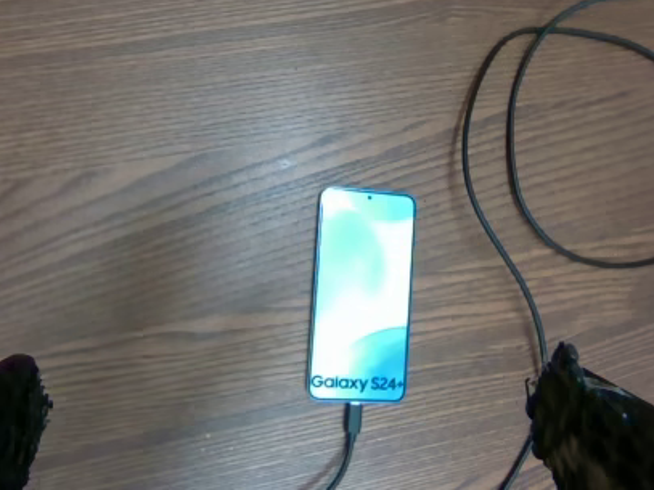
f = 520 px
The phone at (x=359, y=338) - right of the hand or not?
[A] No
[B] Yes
[B]

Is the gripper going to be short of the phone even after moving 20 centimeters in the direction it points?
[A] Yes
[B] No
[A]

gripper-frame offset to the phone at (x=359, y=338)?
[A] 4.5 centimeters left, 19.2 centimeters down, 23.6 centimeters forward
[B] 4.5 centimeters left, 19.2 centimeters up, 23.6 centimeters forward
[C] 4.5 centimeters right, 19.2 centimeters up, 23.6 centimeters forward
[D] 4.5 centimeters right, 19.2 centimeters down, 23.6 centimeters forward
[D]

